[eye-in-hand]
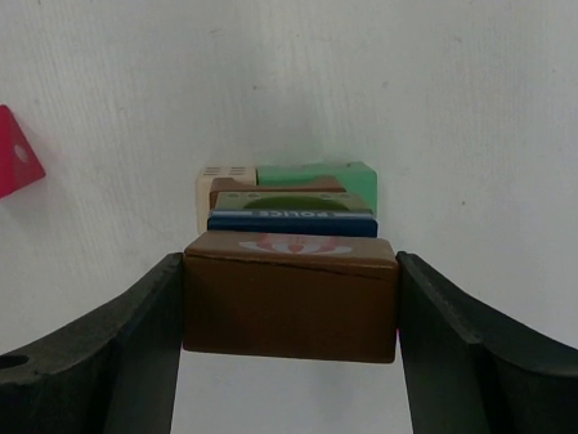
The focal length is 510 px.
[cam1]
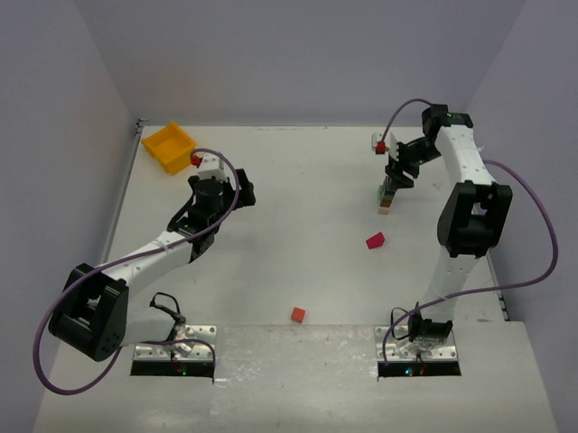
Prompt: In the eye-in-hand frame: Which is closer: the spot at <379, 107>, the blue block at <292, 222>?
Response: the blue block at <292, 222>

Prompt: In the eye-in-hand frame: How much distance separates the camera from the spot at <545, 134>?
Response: approximately 27.8 cm

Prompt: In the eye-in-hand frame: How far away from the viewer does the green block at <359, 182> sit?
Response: approximately 24.9 cm

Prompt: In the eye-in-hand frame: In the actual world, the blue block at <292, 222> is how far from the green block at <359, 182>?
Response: approximately 9.3 cm

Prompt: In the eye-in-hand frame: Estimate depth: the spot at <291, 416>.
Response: approximately 31.6 cm

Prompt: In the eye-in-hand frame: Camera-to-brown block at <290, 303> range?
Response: approximately 13.3 cm

